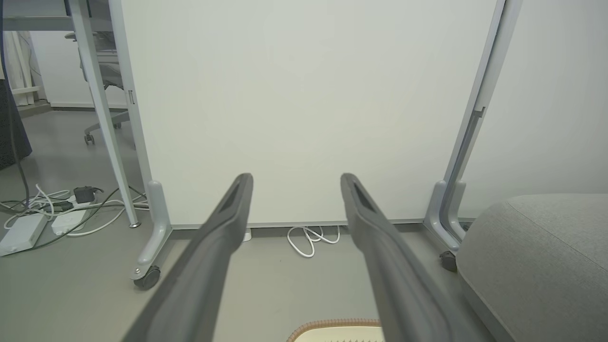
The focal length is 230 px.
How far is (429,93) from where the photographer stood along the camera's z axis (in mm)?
685

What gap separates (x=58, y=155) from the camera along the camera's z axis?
1.43 m

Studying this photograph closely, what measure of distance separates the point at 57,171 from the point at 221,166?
126.6cm

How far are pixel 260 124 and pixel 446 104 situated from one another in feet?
1.86

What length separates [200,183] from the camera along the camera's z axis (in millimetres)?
718

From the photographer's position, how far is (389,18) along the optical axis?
593 mm

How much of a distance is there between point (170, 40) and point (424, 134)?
2.514 feet

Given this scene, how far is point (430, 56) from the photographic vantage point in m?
0.64

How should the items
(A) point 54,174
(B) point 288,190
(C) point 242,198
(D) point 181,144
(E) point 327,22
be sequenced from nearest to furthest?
1. (C) point 242,198
2. (E) point 327,22
3. (D) point 181,144
4. (B) point 288,190
5. (A) point 54,174

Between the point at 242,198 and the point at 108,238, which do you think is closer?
the point at 242,198

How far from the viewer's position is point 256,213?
780 mm

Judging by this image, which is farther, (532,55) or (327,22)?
(532,55)

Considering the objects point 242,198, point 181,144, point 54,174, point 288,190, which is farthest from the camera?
point 54,174

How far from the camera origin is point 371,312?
1.979 feet

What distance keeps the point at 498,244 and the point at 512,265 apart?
0.169 ft

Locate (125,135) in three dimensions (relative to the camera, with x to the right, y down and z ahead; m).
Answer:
(-1.466, -0.235, 1.845)

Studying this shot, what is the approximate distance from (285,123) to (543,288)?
65.9cm

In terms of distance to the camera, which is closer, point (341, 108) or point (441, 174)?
point (341, 108)

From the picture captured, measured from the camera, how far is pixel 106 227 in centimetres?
84.3

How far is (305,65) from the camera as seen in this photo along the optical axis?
2.027 feet

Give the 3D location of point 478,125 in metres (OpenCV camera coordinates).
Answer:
(0.566, -0.127, 0.745)

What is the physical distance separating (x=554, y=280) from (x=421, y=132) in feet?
1.54

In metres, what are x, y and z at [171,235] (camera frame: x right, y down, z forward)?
(-0.483, 0.260, 0.829)
